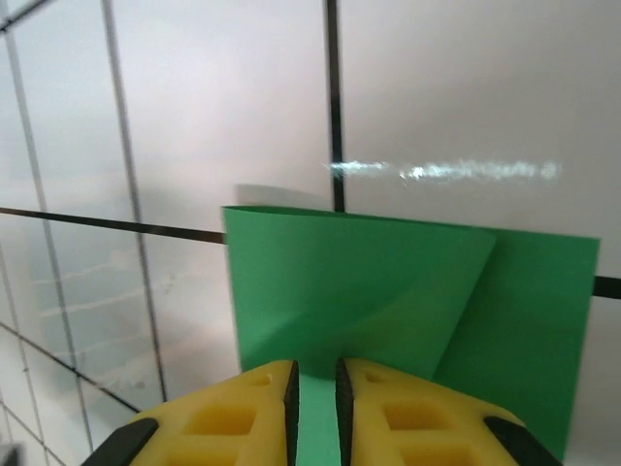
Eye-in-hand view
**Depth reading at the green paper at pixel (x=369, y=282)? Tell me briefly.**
Maybe 3.7 inches.

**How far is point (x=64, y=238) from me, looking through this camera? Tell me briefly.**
About 8.2 inches from the camera.

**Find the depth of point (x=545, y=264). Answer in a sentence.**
Its depth is about 2.9 inches.

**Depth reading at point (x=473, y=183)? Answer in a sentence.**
Point (x=473, y=183) sits about 3.1 inches away.

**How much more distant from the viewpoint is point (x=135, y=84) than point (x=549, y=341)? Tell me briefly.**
by 2.6 inches

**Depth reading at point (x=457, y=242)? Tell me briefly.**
Looks like 3.2 inches.

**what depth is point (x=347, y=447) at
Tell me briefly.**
Roughly 3.2 inches.

